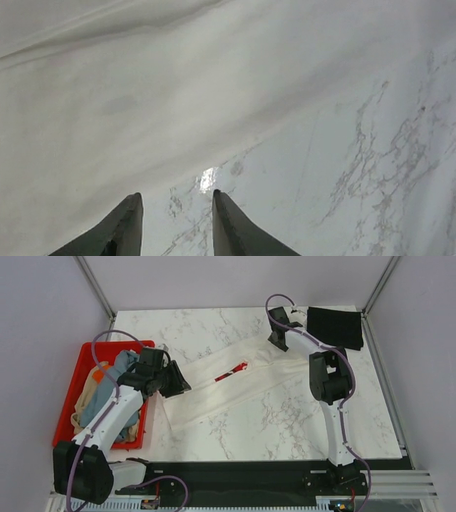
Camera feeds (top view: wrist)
The separation between the fingertips and the shirt @ <105, 65> measures 12.7 cm.
